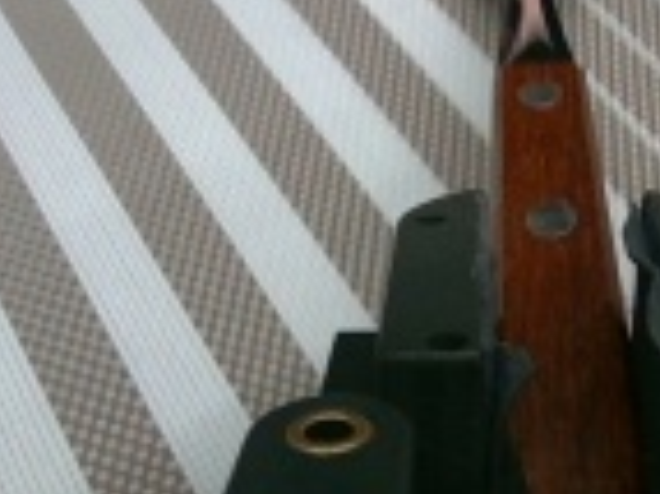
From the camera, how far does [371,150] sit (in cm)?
16.9

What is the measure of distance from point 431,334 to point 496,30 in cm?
11.6

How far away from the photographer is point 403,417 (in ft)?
0.248

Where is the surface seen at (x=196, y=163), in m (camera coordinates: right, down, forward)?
(-0.021, -0.013, 0.172)

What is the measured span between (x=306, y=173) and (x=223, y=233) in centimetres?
1.7

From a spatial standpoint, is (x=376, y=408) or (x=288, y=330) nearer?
(x=376, y=408)

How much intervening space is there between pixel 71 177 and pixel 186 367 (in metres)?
0.043

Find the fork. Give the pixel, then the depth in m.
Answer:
[551,136], 0.145 m

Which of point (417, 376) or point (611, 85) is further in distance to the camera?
point (611, 85)

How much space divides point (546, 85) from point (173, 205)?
0.205ft

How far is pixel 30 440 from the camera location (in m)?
0.144

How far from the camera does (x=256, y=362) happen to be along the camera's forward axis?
0.147 meters

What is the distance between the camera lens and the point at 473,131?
0.170 metres

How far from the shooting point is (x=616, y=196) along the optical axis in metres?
0.158

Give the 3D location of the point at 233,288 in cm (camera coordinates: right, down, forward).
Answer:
(-1.4, 0.6, 15.5)

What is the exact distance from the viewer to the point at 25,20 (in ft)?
0.648

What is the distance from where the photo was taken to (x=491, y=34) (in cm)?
18.4

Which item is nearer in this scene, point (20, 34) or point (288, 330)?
point (288, 330)
